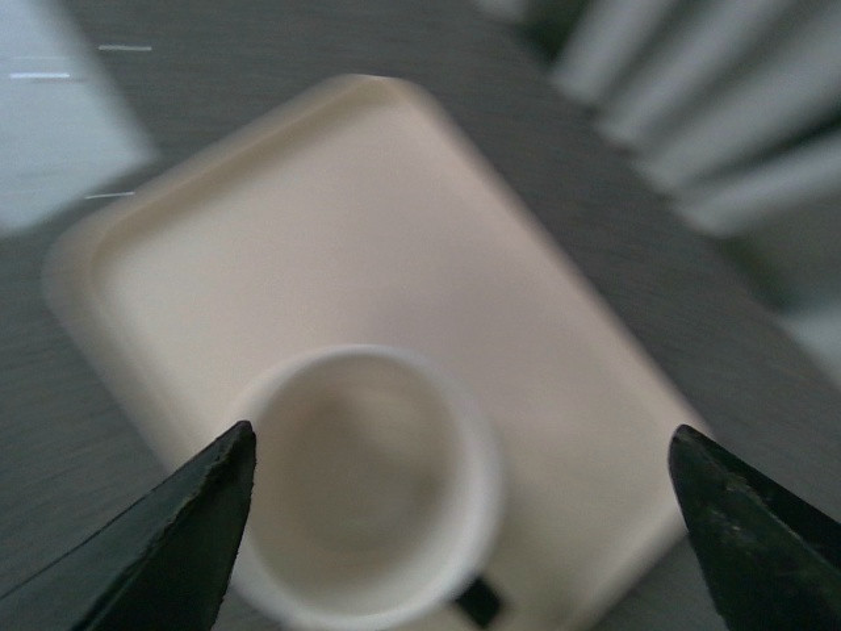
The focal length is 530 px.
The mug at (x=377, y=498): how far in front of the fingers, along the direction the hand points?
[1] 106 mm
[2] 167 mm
1

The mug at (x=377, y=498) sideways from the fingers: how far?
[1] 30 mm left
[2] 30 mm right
1

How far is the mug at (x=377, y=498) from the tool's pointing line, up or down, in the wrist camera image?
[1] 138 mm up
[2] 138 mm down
2

